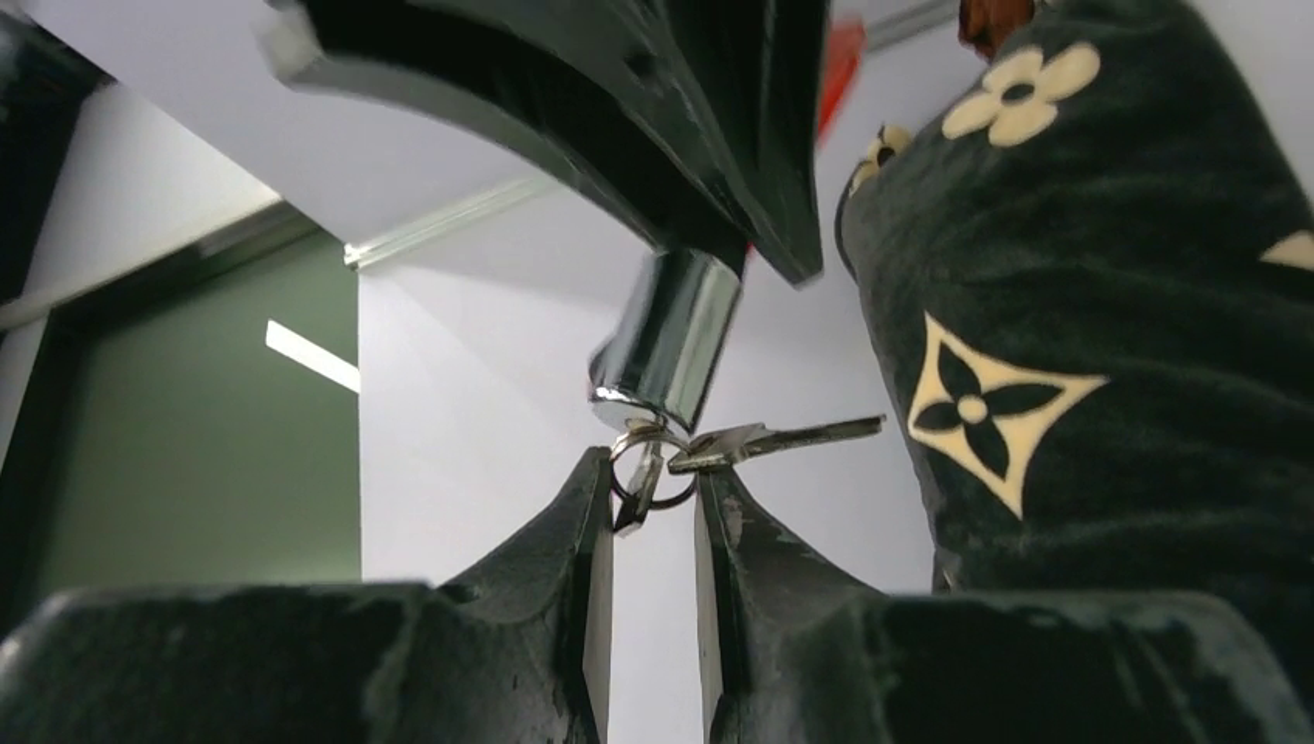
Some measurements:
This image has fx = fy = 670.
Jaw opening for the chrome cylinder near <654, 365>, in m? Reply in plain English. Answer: The span of the chrome cylinder near <654, 365> from edge to edge is 0.023 m.
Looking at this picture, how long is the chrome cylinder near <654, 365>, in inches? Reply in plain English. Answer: From one end to the other, the chrome cylinder near <654, 365> is roughly 1.7 in.
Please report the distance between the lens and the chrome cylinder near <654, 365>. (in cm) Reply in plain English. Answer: The distance between the lens and the chrome cylinder near <654, 365> is 14.3 cm.
